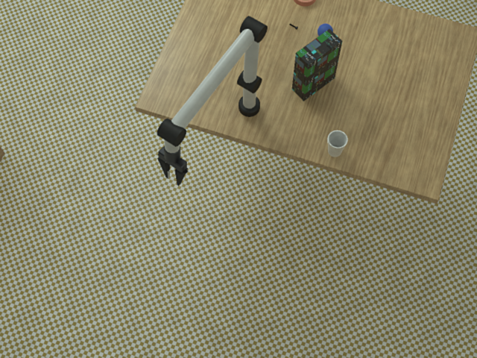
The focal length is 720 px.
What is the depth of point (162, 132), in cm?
198.5
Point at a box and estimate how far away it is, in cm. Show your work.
Location: (316, 64)
Opposite edges: (292, 82), (341, 46)
Size in the image = sqrt((341 - 292)**2 + (82 - 46)**2) = 61 px
Actual size ~ 20.9 cm
Depth = focal length * actual size / size in the image = 720 * 20.9 / 61 = 246.7 cm
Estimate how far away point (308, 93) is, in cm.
248.3
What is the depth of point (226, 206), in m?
3.350
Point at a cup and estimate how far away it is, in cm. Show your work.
Location: (336, 142)
Opposite edges: (337, 130), (337, 156)
Size in the image = 156 - 130 = 26 px
Actual size ~ 8.4 cm
Depth = focal length * actual size / size in the image = 720 * 8.4 / 26 = 232.6 cm
